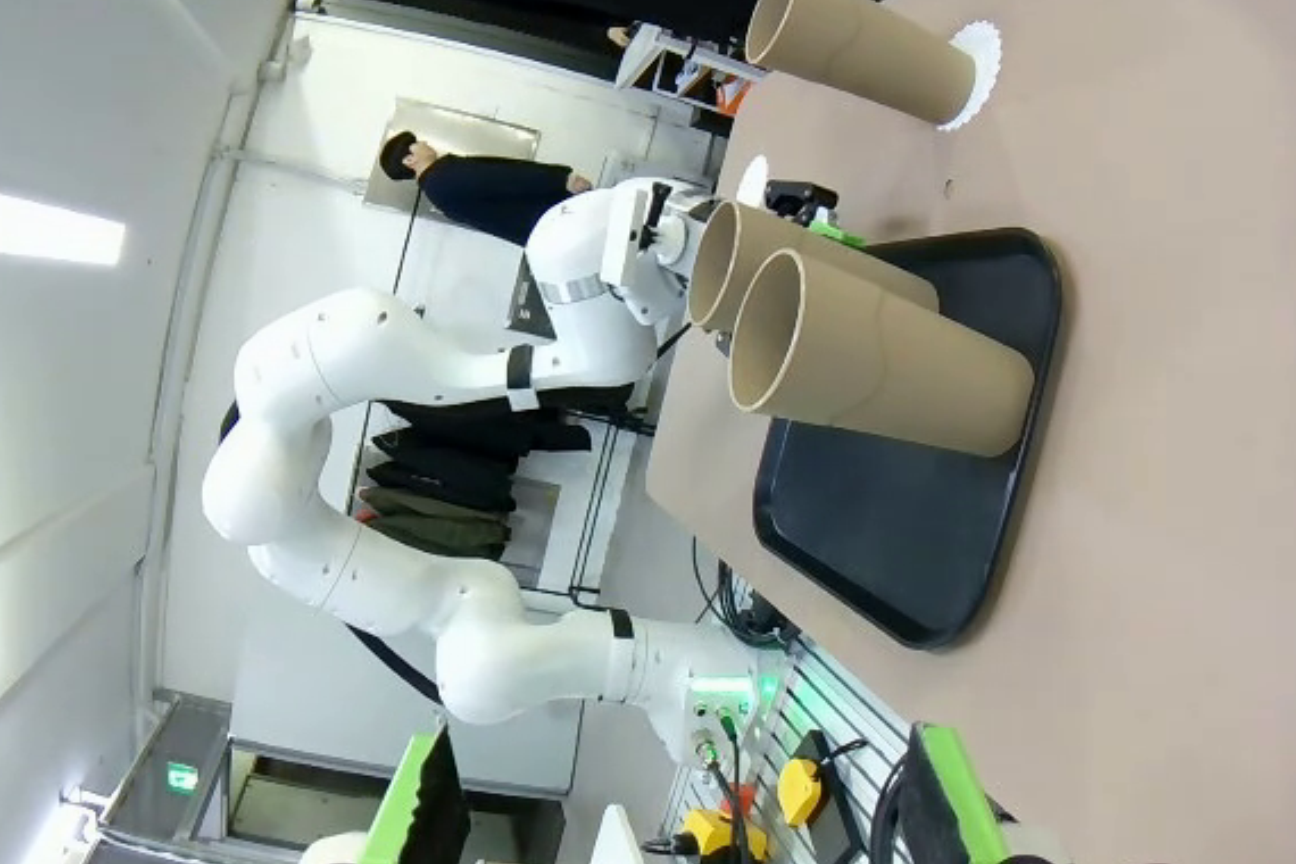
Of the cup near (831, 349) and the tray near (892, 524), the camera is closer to the cup.
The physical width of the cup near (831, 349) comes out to 7cm.
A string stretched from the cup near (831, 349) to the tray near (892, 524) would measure 21cm.
